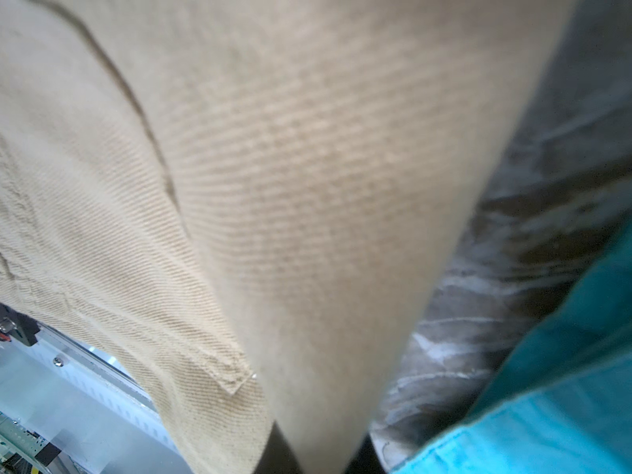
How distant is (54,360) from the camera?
0.25 m

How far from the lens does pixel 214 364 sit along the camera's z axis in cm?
13.3

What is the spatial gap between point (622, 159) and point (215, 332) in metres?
0.14

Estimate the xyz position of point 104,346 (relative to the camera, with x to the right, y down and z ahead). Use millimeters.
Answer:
(-147, 71, 188)

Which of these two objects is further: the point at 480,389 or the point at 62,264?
the point at 62,264

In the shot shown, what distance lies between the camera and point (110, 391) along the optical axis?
25.4 cm

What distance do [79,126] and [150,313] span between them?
0.08 metres

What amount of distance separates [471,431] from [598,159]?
84 millimetres

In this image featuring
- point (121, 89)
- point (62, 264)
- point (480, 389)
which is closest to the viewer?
point (121, 89)

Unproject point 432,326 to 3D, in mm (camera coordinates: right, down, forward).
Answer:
(44, 31, 100)

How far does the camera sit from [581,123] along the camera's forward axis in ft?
0.20

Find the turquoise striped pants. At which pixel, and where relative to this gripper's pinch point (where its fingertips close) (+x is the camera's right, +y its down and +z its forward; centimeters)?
(603,369), offset (6.2, -2.2, -3.7)

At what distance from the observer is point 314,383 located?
0.08 metres

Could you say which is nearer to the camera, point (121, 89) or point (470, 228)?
point (121, 89)

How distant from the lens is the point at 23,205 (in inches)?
5.02

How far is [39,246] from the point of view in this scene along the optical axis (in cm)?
13.9

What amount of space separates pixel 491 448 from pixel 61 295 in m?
0.23

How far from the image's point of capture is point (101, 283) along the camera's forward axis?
0.14 meters
